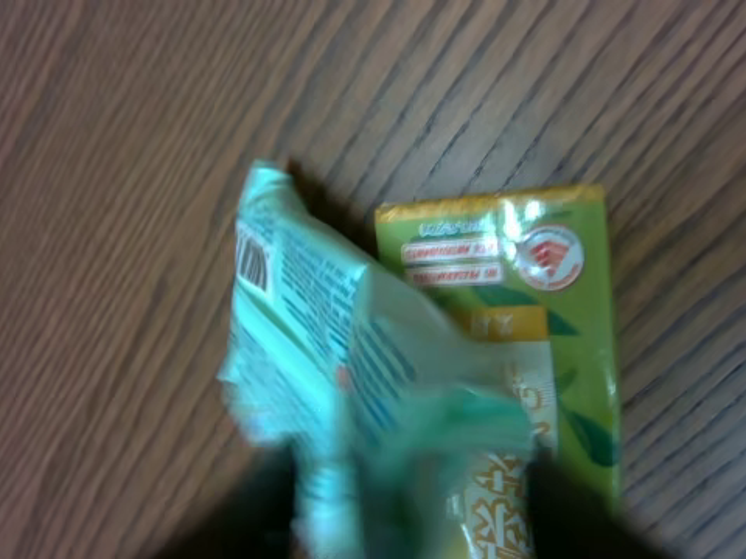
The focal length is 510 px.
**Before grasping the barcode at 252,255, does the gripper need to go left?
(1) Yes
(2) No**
(1) Yes

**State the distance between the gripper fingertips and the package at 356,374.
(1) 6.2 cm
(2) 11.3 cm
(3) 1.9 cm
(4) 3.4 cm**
(3) 1.9 cm

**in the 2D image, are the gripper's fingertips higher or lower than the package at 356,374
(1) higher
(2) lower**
(2) lower

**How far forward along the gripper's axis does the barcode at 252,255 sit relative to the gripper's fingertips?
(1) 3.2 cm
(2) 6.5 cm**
(2) 6.5 cm

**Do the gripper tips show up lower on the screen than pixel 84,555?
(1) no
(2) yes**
(1) no

